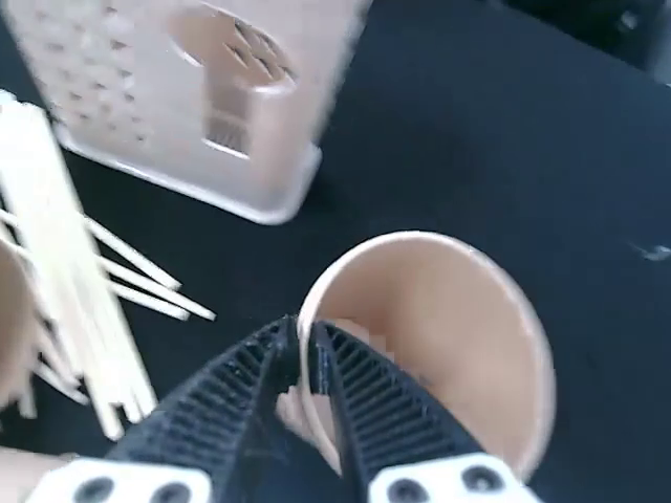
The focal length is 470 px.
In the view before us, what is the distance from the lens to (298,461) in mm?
242

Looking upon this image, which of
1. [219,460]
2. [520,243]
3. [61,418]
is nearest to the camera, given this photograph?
[219,460]

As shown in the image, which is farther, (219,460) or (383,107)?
(383,107)

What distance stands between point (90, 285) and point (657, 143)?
404 millimetres

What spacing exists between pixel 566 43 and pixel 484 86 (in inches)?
3.66

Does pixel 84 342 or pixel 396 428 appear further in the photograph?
pixel 84 342

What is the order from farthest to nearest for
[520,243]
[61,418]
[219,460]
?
1. [520,243]
2. [61,418]
3. [219,460]

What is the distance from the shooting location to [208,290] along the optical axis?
26.5 centimetres

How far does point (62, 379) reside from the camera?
23.4 cm

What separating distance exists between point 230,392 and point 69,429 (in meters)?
0.178

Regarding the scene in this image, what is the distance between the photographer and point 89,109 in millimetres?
248

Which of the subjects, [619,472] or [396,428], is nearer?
[396,428]

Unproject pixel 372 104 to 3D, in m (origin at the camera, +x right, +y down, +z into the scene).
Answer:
(0.030, -0.096, 0.329)

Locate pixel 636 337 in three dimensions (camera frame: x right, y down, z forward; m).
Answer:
(0.193, 0.059, 0.300)

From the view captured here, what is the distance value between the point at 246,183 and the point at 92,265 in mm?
92

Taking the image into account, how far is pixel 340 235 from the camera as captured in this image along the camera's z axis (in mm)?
290

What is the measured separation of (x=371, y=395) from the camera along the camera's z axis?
0.323ft

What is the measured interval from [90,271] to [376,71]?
8.97 inches

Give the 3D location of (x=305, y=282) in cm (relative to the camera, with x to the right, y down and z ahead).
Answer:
(-1.4, 2.3, 27.7)

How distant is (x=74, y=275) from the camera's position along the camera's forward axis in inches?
9.78

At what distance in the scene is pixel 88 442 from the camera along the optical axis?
9.00 inches

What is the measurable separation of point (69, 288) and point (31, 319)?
2.5 centimetres

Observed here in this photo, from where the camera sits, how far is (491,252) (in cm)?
30.4
